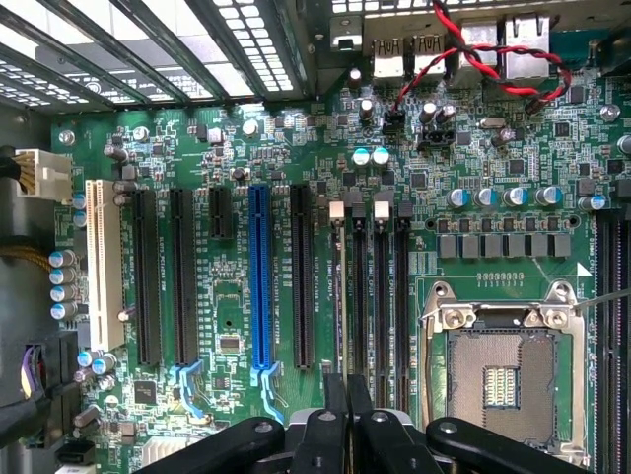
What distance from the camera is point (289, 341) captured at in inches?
7.80

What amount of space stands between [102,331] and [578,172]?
0.24m

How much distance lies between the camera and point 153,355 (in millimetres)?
199

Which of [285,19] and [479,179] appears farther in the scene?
[479,179]

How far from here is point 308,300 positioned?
194mm

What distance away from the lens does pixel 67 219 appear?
0.21 metres

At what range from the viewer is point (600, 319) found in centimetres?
18.2

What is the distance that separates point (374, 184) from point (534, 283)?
0.298ft

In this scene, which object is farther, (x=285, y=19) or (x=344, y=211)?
(x=344, y=211)

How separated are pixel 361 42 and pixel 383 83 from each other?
0.02 meters

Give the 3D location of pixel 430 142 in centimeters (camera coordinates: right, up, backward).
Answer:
(5.5, 4.7, -18.3)

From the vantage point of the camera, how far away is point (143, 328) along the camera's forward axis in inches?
7.79

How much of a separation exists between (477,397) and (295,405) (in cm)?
9.1

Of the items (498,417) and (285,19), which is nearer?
(285,19)

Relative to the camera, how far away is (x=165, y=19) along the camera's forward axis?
0.12 m

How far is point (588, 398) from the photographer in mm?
184

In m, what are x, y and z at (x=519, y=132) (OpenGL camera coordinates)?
(0.098, 0.052, -0.184)

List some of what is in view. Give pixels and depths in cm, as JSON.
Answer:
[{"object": "processor socket", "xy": [470, 371], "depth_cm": 18.8}]
